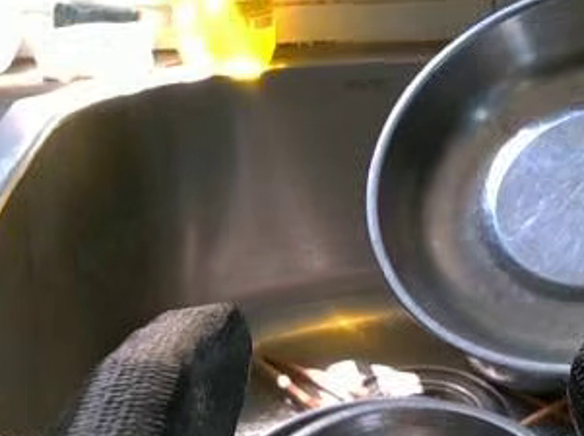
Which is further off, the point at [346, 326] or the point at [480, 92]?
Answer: the point at [346, 326]
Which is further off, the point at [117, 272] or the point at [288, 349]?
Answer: the point at [288, 349]
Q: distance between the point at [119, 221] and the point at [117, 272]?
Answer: ~3.2 cm
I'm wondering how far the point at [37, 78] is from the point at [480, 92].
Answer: ~32.2 cm
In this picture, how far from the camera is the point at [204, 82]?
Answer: ~56.2 cm
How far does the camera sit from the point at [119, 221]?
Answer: ~49.8 cm
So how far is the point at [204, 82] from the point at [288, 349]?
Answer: ~20.3 cm
